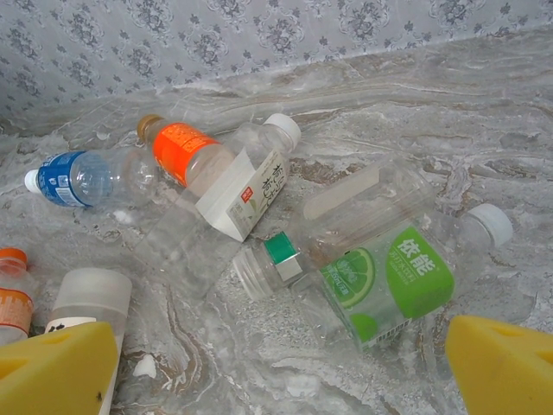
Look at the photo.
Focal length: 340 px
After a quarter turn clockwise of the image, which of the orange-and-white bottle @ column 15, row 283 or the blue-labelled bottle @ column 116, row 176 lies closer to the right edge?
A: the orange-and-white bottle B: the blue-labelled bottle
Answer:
B: the blue-labelled bottle
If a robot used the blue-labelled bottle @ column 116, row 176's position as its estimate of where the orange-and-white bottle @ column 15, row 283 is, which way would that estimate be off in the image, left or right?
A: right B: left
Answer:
A: right
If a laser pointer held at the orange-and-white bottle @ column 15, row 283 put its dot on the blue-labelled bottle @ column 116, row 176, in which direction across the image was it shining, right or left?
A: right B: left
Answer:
A: right
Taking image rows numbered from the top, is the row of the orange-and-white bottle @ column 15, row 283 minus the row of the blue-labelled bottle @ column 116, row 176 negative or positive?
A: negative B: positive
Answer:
B: positive
